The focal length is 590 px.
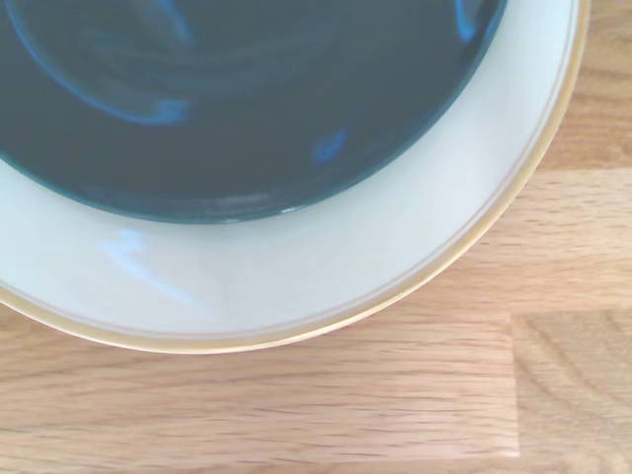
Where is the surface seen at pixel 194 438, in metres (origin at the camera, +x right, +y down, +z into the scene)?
(-0.047, 0.071, 0.213)

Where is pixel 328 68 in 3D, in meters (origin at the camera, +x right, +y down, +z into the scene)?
(0.001, -0.062, 0.214)

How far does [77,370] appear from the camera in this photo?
21.3cm

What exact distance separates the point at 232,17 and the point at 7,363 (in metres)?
0.148

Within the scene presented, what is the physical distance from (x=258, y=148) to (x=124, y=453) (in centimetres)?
11.9

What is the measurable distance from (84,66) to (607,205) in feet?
0.642

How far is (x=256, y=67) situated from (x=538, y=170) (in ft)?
0.360

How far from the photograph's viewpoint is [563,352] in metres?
0.217

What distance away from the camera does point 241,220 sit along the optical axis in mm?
210

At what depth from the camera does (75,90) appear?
0.212 metres

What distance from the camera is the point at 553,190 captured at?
0.219 meters

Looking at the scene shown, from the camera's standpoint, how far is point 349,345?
0.216 meters

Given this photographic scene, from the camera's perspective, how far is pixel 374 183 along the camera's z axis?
211 mm

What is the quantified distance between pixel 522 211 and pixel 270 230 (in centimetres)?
9.3

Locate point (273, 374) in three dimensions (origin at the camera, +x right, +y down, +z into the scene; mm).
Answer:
(-19, 49, 215)

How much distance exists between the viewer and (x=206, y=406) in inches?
8.41

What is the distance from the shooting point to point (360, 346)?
8.49 inches

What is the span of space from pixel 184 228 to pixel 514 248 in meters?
0.120
